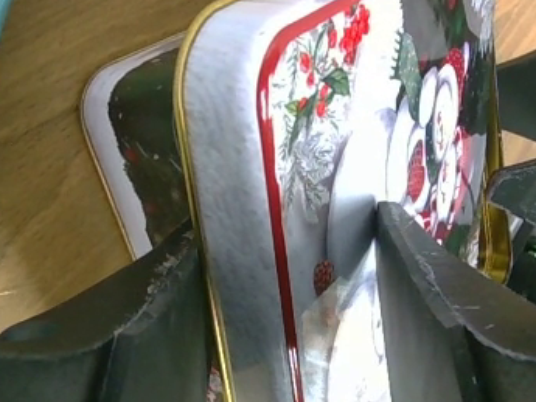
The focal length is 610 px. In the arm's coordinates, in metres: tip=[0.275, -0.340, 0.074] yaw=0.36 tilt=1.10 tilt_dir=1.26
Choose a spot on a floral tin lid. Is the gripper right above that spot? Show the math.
Floral tin lid: pixel (336, 86)
Where the gripper would land: (297, 208)
Error right in the picture ≈ -0.008 m (measured parallel to the ground, though from here the point appears right of the landing spot)
Error up in the picture ≈ 0.031 m
Picture right, in the arm's axes = (cos(yaw), sin(yaw)) = (cos(0.36), sin(0.36)) = (0.936, 0.352)
Picture up, in the arm's axes = (-sin(yaw), cos(yaw)) = (-0.352, 0.936)
Move = error right × picture right + error up × picture up = -0.008 × (0.936, 0.352) + 0.031 × (-0.352, 0.936) = (-0.018, 0.026) m
New position = tip + move = (0.275, -0.340) + (-0.018, 0.026) = (0.257, -0.314) m
Distance to move = √((-0.018)² + 0.026²) = 0.032 m
Lined up (within 0.02 m)? 0.032 ≥ 0.02, so no
